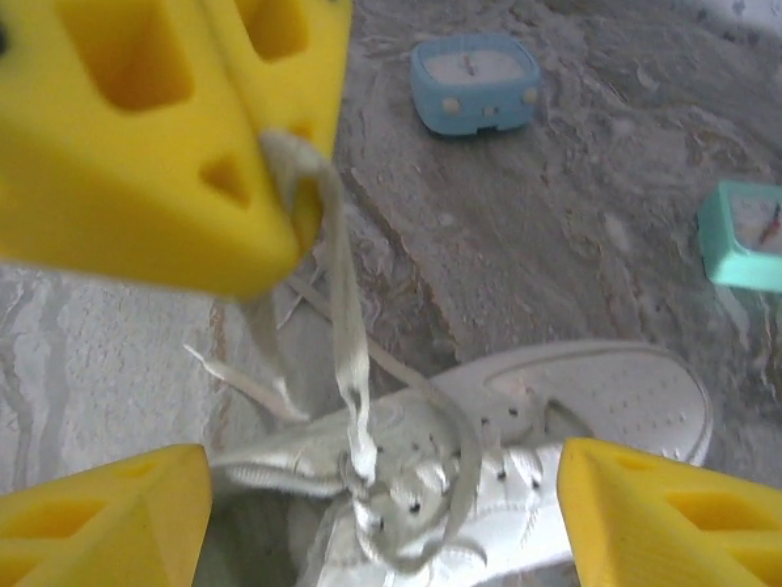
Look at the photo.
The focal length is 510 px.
Q1. If the robot grabbed at the view's centre and missed the white shoe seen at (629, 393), on which side of the white shoe did that attempt land, left or right?
A1. Left.

Q2. If a hook dragged the white shoe horizontally until it reached the nearer side edge of the picture, would it move left or right?
A2. Right.

